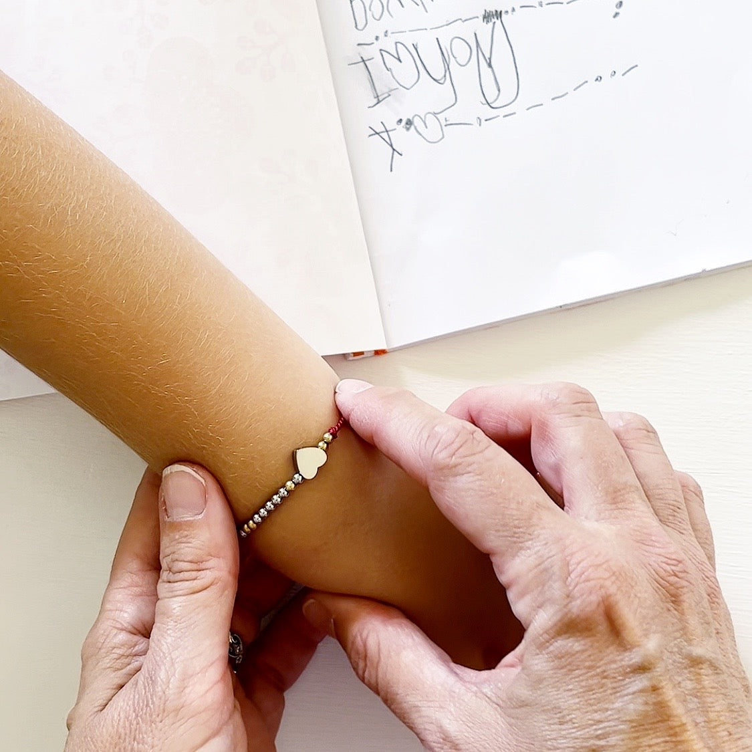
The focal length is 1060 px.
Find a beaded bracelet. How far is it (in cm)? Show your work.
Location: (304, 473)
Edges: (242, 536), (343, 419)
Span in the image = sqrt((343 - 242)**2 + (536 - 419)**2) = 155 px
Physical span ~ 4.1 cm
Depth = focal length * physical span / span in the image = 1060 * 4.1 / 155 = 28.0 cm
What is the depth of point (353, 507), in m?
0.293
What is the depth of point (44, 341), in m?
0.252
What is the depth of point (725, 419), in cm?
34.9
